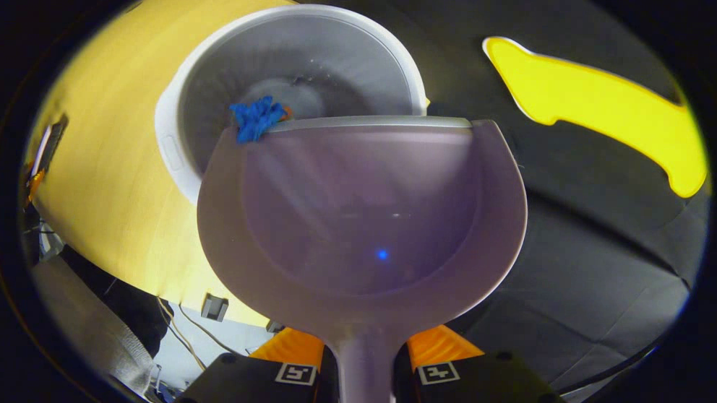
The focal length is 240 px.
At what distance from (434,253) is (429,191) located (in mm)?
50

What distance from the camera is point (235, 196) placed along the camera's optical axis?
148 millimetres

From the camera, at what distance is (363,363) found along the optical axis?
0.079 metres

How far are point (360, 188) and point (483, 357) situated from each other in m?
0.139

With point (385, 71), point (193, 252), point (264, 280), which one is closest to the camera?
point (264, 280)

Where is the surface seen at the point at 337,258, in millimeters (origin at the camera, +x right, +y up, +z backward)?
(-14, -45, -155)

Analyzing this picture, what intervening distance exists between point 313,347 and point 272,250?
0.275ft

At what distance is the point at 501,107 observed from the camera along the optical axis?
256 mm

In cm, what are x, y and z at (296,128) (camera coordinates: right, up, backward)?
(-4.5, 6.0, -15.7)

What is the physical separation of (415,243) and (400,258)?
0.016 metres

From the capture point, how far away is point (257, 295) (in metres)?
0.111

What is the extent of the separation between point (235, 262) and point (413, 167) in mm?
138

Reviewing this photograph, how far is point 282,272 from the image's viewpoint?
14.5 cm

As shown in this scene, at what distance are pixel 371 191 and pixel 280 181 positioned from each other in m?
0.067

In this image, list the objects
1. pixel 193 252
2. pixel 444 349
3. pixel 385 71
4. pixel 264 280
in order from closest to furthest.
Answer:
1. pixel 444 349
2. pixel 264 280
3. pixel 385 71
4. pixel 193 252

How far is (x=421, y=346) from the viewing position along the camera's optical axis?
0.084 m

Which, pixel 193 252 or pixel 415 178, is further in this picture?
pixel 193 252

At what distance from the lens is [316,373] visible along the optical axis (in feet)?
0.204

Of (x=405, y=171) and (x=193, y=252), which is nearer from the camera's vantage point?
(x=405, y=171)

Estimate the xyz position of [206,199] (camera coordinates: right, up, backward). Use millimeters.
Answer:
(-94, 2, -121)

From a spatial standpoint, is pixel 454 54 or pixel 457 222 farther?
pixel 454 54

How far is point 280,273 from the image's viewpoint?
14.3cm

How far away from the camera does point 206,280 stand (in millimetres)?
374
